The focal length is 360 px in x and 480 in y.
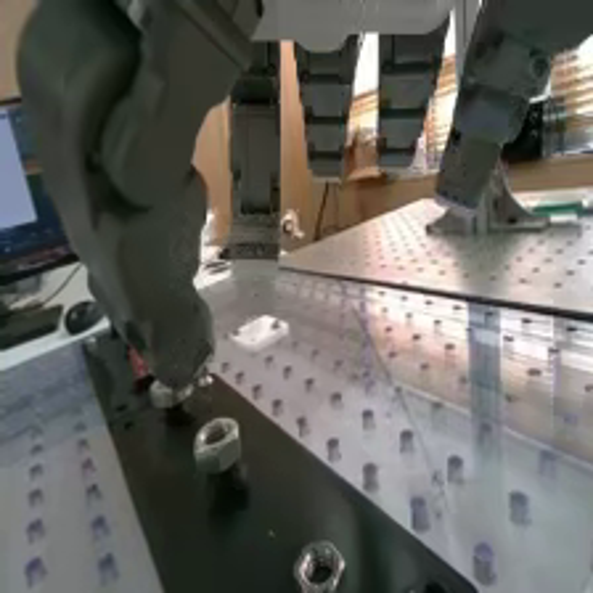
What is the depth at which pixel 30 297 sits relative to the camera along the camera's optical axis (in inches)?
43.50

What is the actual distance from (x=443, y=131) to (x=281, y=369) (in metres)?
2.963

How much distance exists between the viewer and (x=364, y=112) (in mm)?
3505

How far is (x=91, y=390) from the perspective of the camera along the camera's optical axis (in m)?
0.290

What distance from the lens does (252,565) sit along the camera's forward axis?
12.1 cm

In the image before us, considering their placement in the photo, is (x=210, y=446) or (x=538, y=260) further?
(x=538, y=260)

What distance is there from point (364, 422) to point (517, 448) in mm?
68

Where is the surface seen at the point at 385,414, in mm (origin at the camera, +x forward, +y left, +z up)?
(186, -44, -46)

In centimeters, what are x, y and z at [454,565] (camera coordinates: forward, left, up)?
(11.5, -4.9, -6.5)

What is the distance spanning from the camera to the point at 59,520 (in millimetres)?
171

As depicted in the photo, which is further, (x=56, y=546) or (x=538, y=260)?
(x=538, y=260)

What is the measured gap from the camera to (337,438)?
17.8cm

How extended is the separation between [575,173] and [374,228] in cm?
179.4

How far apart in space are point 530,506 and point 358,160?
11.184 feet

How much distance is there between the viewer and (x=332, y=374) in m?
0.231

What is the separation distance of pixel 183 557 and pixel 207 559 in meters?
0.010

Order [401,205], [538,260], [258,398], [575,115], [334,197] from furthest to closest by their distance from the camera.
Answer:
[334,197], [401,205], [575,115], [538,260], [258,398]

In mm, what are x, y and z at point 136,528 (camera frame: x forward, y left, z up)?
(156, 71, -76)

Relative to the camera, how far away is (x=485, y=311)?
0.260 meters

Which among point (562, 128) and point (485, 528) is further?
point (562, 128)

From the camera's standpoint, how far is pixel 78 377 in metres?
0.322

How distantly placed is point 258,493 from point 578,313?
0.219m

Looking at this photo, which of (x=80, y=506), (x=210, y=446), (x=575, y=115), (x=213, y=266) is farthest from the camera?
(x=575, y=115)
